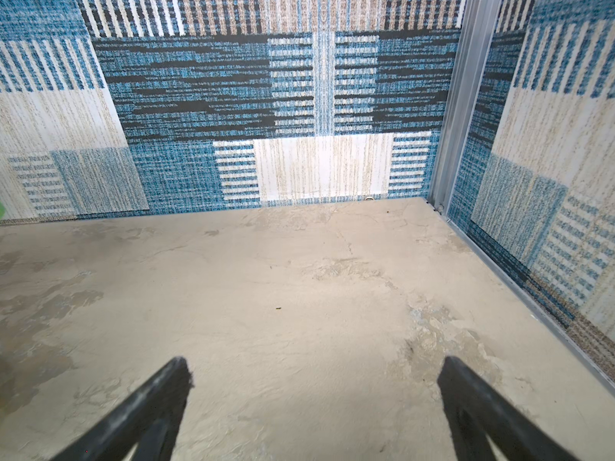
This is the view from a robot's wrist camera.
What's the distance from my viewpoint to the surface at (204, 444) in meters? Return JSON.
Answer: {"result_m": 0.187}
Camera distance of the surface at (437, 364) in meters? Return JSON.
Answer: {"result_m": 0.224}
How far into the scene is the surface at (462, 191), counting from the camera in meters? Return JSON.
Answer: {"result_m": 0.465}
How long would a straight line from the surface at (19, 191) to the surface at (610, 112) be in meters? Return JSON.
Answer: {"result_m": 0.834}
I need the depth offset of the surface at (59, 304) relative to the surface at (610, 112), please. (in meters) Return JSON.
Answer: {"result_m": 0.067}
What depth would a depth sensor at the camera report for the surface at (303, 437) in meters? Return JSON.
Answer: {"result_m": 0.187}
From the viewpoint of this shot, is the surface at (19, 191) under 0.9m away? Return JSON.
Answer: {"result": true}
